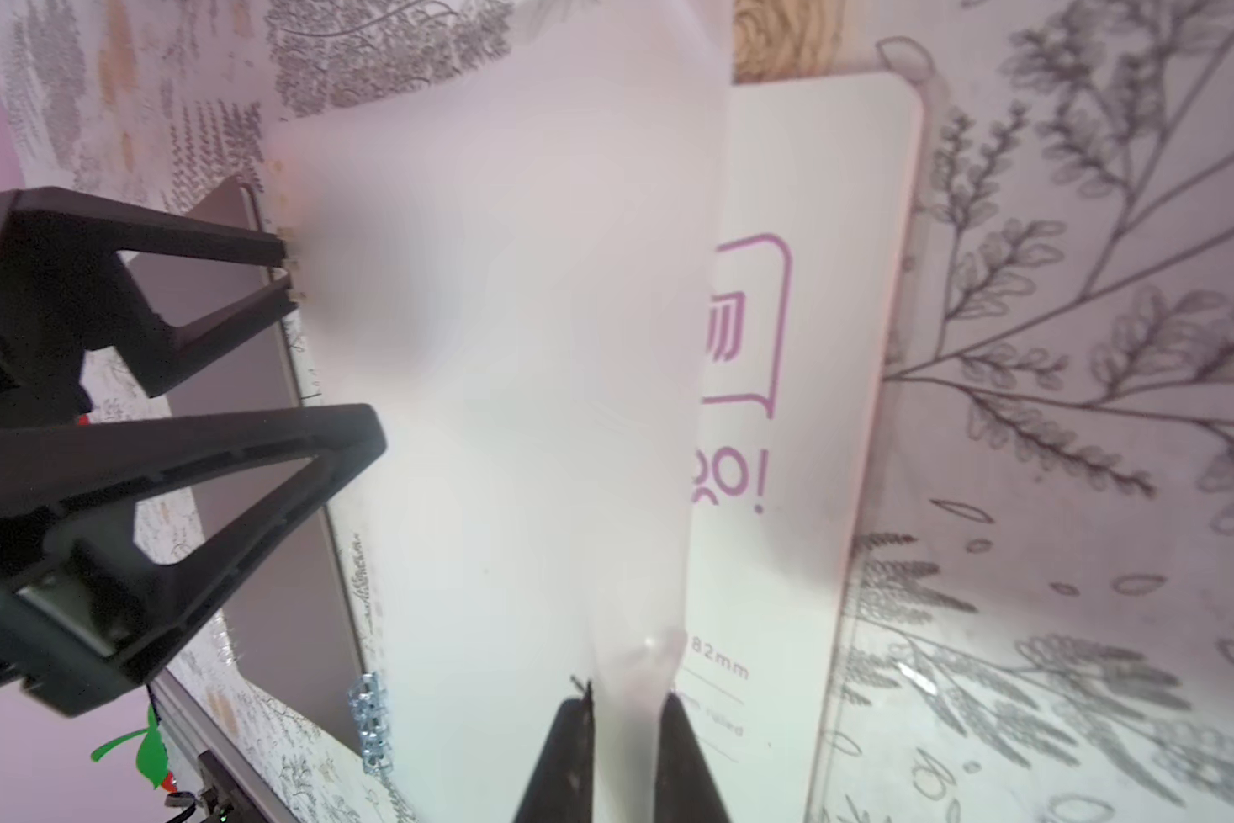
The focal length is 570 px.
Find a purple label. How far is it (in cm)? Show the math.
Position in the image: (747, 326)
Edge pixels: (708, 319), (784, 327)
Span in pixels = √((784 - 708)² + (327 - 319)²) = 76 px
True span ≈ 1.6 cm
Distance from the camera = focal length · true span / span in pixels = 570 · 1.6 / 76 = 12.0 cm
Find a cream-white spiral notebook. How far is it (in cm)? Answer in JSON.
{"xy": [865, 264], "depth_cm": 10.0}
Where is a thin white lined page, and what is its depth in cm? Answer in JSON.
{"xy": [516, 309], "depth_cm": 15.4}
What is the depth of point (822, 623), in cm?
11.9
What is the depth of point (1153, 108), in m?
0.075
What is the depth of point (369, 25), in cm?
17.1
